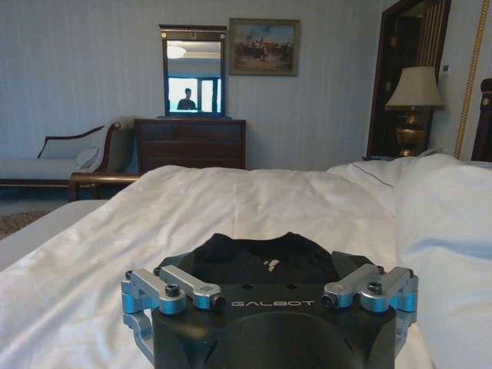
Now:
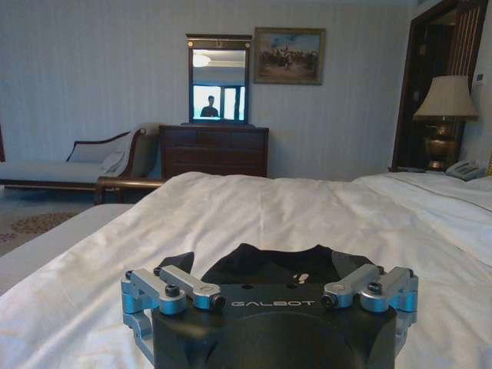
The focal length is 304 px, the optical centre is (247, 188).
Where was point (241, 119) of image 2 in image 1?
[218, 111]
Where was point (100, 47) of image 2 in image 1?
[68, 38]
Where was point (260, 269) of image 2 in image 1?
[234, 257]
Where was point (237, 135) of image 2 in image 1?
[215, 128]
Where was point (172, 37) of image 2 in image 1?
[145, 28]
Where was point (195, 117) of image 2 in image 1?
[171, 110]
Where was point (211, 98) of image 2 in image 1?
[187, 90]
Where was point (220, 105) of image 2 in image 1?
[197, 98]
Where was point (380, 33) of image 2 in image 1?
[353, 25]
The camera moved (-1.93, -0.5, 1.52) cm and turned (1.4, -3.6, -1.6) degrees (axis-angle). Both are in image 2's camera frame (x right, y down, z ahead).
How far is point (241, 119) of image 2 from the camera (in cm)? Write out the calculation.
Same point in image 1: (218, 111)
Lens distortion: small
Corrected for the turn = (218, 111) rotated by (-1.4, 3.6, 1.6) degrees = (239, 119)
Shift in x = 239 - 241 = -2 px, too small to triangulate
Estimated depth ≈ 356.2 cm
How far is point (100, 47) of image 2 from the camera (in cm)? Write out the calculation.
Same point in image 1: (68, 38)
Lens distortion: small
Corrected for the turn = (68, 38) rotated by (-1.4, 3.6, 1.6) degrees = (99, 47)
Shift in x = 99 - 100 = -1 px, too small to triangulate
Estimated depth ≈ 343.8 cm
